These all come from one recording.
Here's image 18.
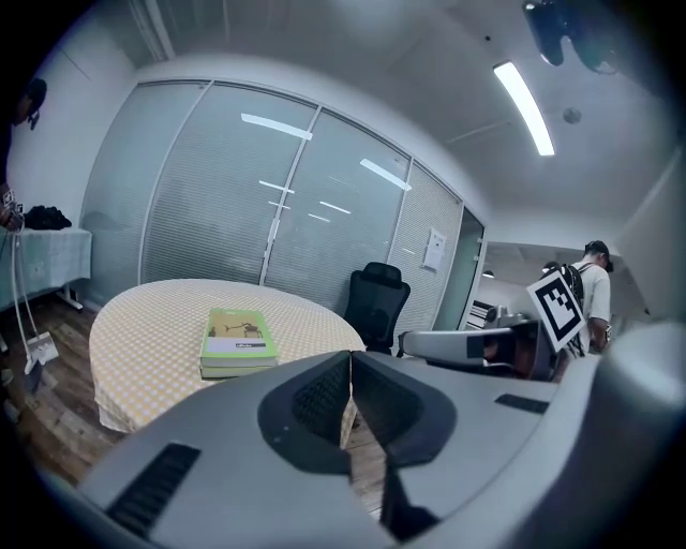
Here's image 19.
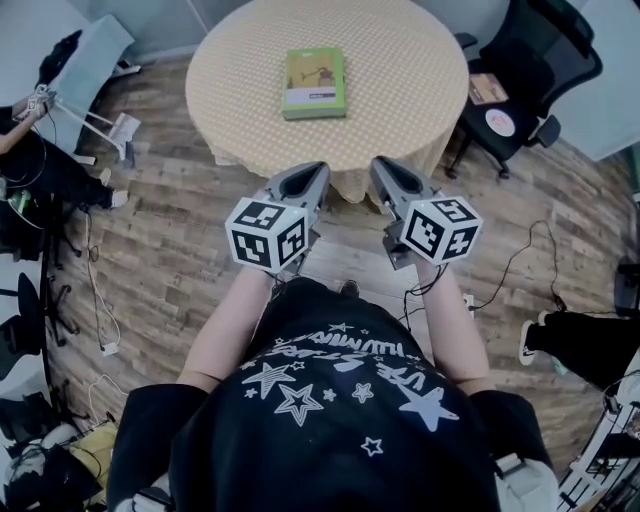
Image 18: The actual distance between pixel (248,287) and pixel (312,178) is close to 98 cm.
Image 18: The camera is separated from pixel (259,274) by 119 cm.
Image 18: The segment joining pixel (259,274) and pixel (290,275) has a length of 26 cm.
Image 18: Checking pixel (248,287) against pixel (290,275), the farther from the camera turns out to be pixel (290,275).
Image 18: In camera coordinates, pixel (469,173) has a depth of 198 cm.
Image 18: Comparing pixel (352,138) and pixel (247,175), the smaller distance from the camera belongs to pixel (247,175).
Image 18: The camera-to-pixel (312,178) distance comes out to 121 cm.
